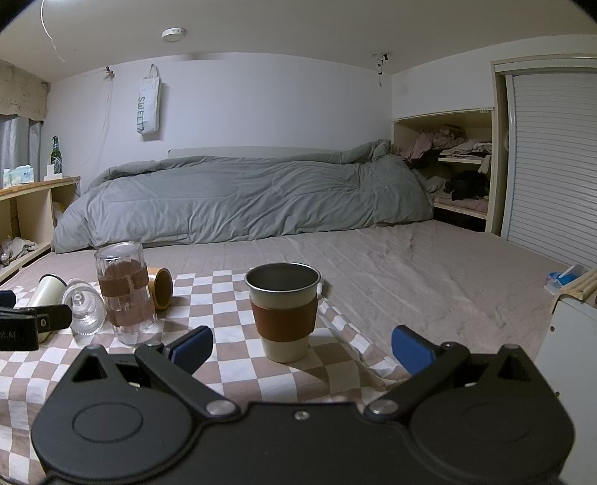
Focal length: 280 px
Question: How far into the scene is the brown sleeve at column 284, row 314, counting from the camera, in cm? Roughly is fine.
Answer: 28

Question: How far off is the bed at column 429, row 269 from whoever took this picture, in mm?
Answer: 779

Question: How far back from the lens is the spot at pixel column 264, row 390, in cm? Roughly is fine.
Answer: 27

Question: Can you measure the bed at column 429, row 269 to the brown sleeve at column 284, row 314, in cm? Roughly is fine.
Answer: 64

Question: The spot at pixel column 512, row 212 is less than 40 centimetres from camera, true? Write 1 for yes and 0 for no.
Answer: 0

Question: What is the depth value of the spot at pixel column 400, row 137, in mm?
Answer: 1622

